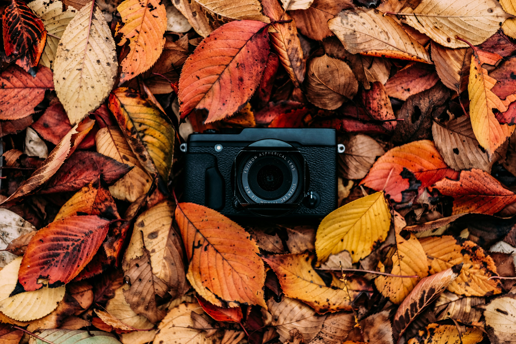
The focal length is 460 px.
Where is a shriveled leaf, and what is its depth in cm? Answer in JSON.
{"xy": [376, 35], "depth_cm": 35.7}
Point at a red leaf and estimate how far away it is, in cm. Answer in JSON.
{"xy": [225, 69], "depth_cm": 34.3}
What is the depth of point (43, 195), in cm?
37.1
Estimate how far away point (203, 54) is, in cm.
34.3
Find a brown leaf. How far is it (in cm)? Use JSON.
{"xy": [423, 297], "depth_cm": 34.6}
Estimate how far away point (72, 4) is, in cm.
36.4
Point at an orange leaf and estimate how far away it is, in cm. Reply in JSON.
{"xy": [221, 257], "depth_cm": 34.5}
